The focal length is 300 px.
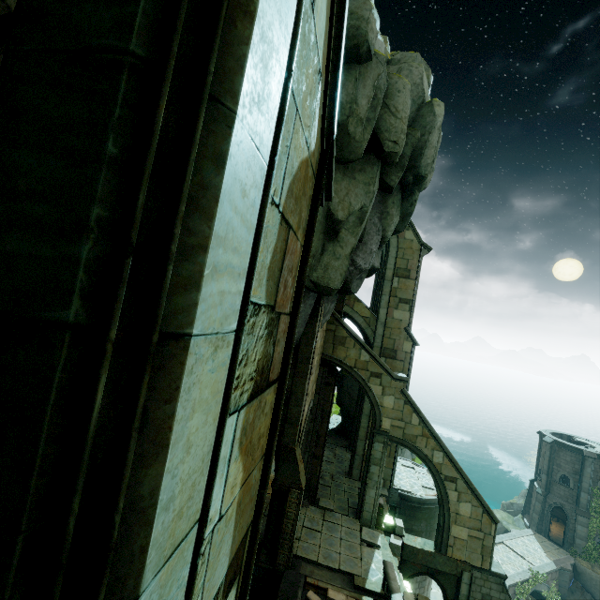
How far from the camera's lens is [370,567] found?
1230cm

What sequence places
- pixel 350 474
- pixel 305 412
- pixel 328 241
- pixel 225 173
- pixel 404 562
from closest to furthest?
pixel 225 173 < pixel 328 241 < pixel 305 412 < pixel 404 562 < pixel 350 474

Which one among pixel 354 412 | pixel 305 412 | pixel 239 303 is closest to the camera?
pixel 239 303

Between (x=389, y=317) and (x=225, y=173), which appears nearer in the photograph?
(x=225, y=173)

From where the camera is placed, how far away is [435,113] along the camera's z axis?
1283 cm

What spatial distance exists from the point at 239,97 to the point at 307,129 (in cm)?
149

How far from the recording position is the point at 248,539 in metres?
2.78

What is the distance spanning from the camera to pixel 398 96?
10.7 meters

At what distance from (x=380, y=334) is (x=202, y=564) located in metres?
18.9

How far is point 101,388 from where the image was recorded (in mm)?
847

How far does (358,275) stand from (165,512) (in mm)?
12345

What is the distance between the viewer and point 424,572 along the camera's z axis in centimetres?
1448

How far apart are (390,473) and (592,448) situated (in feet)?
89.5

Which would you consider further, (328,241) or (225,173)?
(328,241)

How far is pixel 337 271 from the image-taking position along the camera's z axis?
11203 mm

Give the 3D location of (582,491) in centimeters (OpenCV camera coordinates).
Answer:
(2749, 1864, 2917)

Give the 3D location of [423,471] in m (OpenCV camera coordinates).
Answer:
(9.25, 12.84, 22.52)

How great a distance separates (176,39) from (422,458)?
17729 millimetres

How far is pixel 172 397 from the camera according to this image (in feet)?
3.20

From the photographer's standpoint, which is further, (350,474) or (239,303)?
(350,474)

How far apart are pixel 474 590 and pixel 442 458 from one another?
19.4 ft

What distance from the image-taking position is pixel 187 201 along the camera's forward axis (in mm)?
958

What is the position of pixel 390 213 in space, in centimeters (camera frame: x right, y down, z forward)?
(406, -389, 1345)
